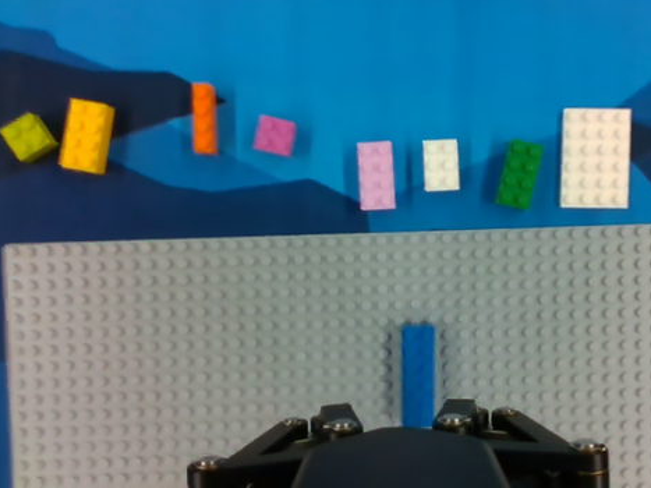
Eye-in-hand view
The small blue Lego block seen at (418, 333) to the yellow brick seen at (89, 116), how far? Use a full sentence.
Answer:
The straight-line distance between the small blue Lego block seen at (418, 333) and the yellow brick seen at (89, 116) is 18.5 cm.
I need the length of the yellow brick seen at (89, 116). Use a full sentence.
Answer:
Lengthwise, the yellow brick seen at (89, 116) comes in at around 3.2 cm.
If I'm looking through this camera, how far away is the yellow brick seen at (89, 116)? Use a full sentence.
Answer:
Seen from the camera, the yellow brick seen at (89, 116) lies at a depth of 29.6 cm.
